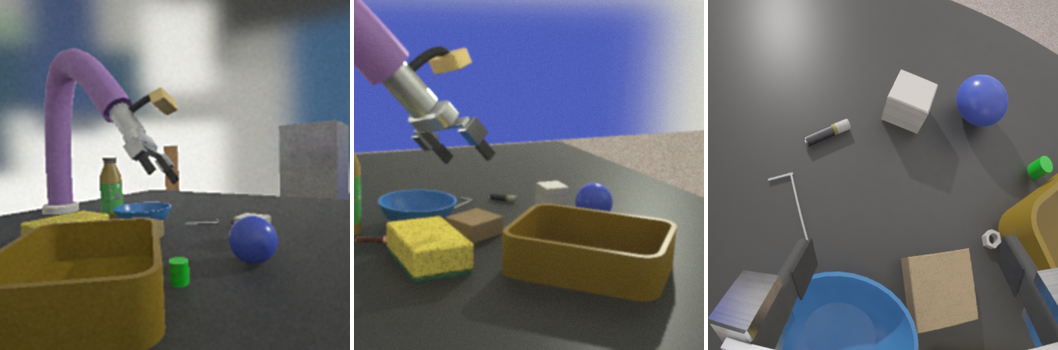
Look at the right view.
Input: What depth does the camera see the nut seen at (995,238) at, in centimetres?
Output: About 22.6 centimetres.
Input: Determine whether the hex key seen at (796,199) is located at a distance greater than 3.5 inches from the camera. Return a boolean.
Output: True
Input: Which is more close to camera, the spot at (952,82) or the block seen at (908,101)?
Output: The block seen at (908,101).
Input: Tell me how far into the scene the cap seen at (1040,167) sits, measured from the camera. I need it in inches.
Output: About 9.6 inches.
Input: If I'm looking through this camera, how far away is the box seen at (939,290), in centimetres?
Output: About 18.2 centimetres.
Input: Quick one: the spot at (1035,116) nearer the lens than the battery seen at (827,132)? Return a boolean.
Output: False
